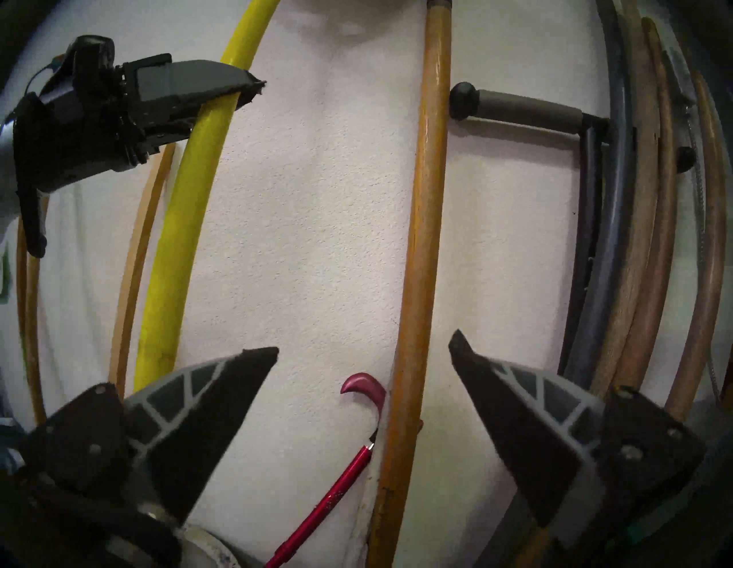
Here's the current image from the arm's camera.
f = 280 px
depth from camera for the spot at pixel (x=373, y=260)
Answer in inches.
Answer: 14.5in
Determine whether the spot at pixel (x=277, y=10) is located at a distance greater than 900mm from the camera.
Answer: no
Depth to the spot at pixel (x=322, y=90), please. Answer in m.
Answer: 0.368m
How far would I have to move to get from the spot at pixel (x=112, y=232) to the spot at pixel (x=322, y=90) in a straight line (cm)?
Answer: 42.1cm
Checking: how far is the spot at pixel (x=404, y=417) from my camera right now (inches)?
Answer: 11.0in
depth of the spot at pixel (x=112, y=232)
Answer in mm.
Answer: 419mm
